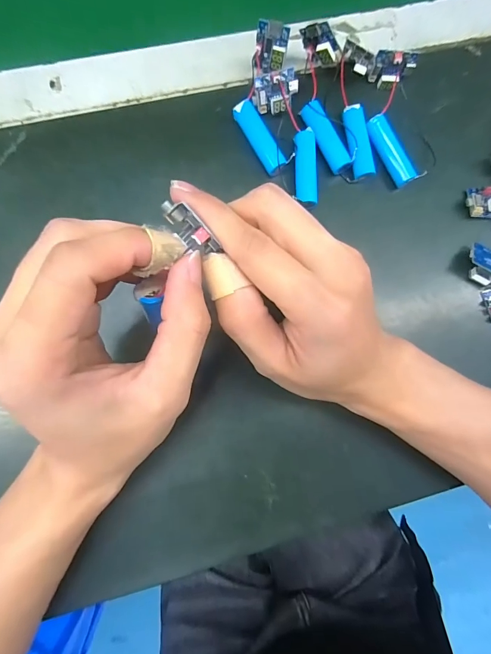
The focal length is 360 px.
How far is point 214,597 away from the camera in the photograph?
378 millimetres

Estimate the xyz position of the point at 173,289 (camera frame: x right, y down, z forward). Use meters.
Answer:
(-0.028, -0.014, 0.139)

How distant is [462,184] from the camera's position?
263 millimetres

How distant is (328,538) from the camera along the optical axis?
14.92 inches

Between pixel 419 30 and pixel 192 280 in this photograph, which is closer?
pixel 192 280

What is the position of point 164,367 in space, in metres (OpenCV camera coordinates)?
(-0.031, 0.016, 0.138)

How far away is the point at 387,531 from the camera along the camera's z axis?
16.19 inches

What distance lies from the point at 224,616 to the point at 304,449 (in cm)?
26.8

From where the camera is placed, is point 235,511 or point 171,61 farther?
point 171,61

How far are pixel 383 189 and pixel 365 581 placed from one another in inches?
15.33

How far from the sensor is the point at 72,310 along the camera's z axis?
0.116 m

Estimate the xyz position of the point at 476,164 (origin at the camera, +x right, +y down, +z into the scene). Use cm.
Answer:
(16.9, -11.9, 26.5)

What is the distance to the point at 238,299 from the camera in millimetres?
147

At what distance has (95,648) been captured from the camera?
2.973 ft

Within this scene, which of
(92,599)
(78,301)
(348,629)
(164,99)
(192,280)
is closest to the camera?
(78,301)

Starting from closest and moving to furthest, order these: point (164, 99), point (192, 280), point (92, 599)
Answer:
point (192, 280)
point (92, 599)
point (164, 99)

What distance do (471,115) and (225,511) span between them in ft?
1.092

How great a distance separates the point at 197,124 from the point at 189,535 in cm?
27.3

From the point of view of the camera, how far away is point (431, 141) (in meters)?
0.260

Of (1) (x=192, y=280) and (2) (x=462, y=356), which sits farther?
(2) (x=462, y=356)

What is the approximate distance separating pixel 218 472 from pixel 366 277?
0.152 metres

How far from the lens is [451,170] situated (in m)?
0.261

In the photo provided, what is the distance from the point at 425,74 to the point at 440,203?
0.099 meters
